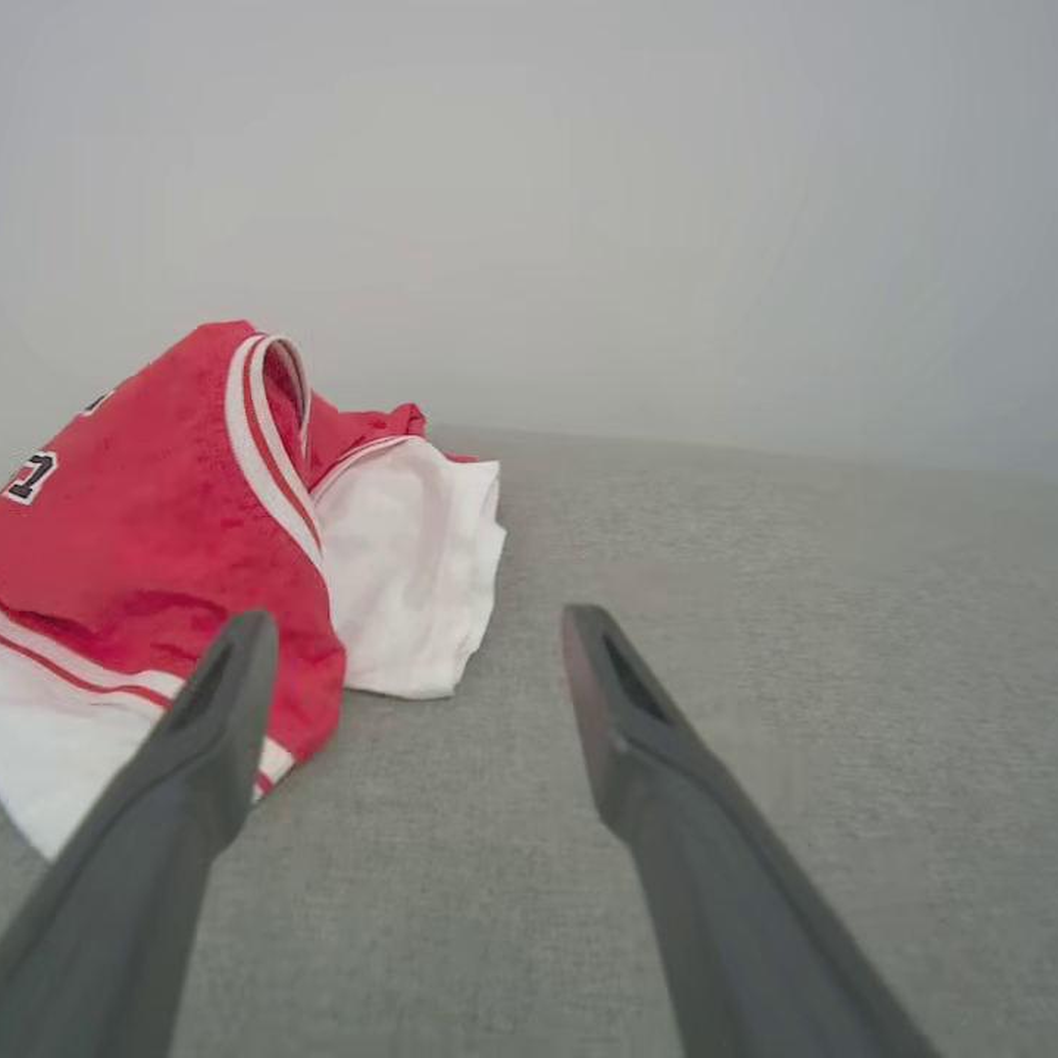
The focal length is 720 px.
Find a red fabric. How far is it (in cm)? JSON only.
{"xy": [141, 545], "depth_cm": 24.0}
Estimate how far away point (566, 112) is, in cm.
51.7
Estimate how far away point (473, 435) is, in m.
0.447
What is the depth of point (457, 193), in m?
0.544
